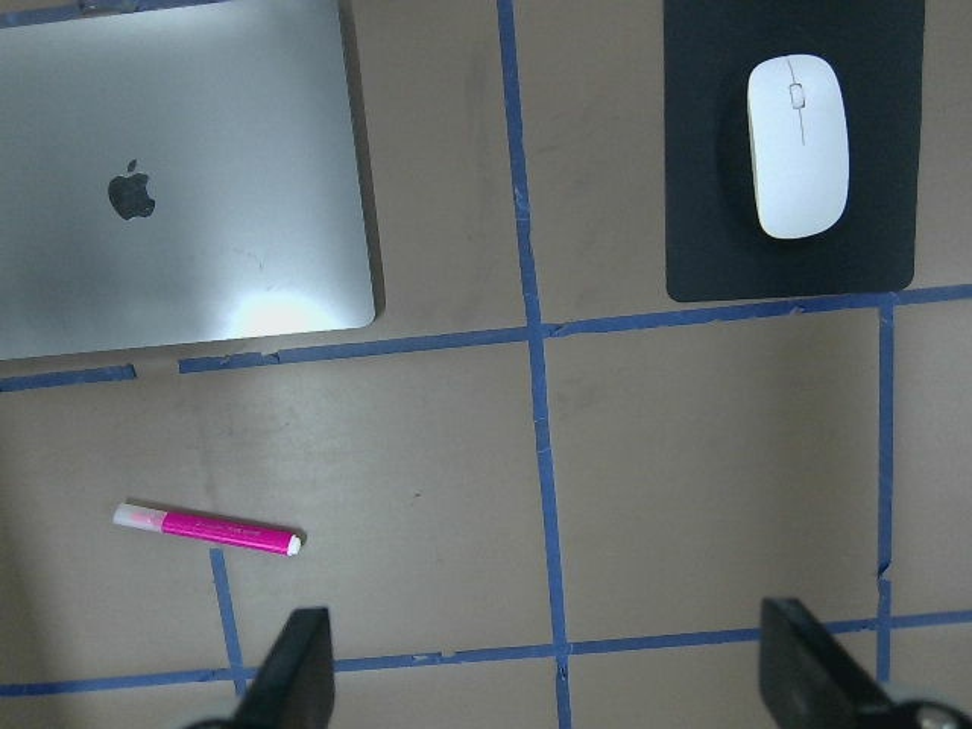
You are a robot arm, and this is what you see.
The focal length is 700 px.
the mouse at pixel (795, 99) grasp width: 6.0 centimeters
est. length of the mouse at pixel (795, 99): 11.3 centimeters
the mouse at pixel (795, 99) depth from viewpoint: 43.4 centimeters
